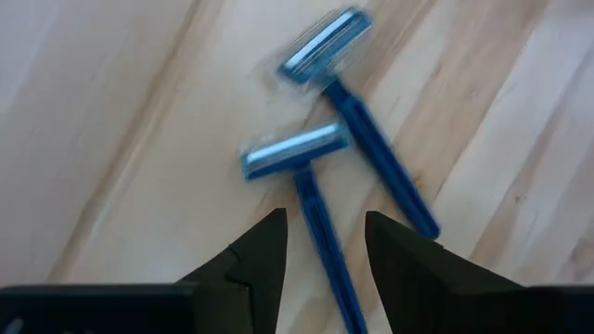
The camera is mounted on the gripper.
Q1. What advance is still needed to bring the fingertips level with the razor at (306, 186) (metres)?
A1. Roughly 0.019 m.

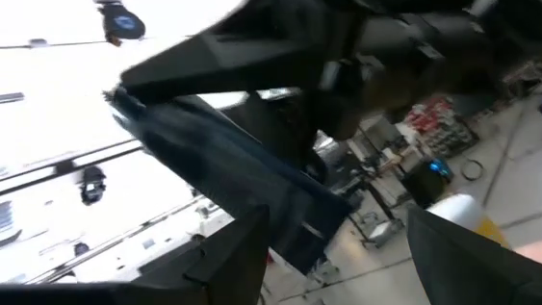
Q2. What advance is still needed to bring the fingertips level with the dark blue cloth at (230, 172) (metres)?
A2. Roughly 0.012 m.

